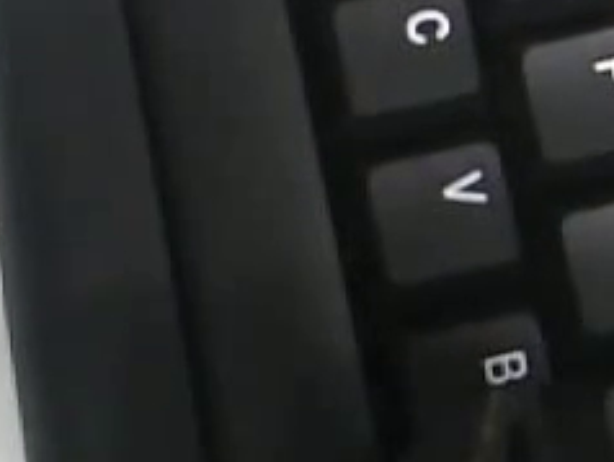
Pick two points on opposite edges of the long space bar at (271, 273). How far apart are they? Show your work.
Physical size: about 1.8 cm
Edge pixels: (182, 290), (340, 261)
Size in the image = sqrt((340 - 182)^2 + (290 - 261)^2) = 161 px
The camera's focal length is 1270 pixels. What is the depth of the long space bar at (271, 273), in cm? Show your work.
Depth = focal length * physical size / size in the image = 1270 * 1.8 / 161 = 14.2 cm
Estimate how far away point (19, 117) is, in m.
0.14
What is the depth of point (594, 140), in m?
0.14
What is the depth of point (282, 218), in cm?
13.7
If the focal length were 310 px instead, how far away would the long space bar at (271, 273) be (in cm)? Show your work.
Depth = focal length * physical size / size in the image = 310 * 1.8 / 161 = 3.5 cm
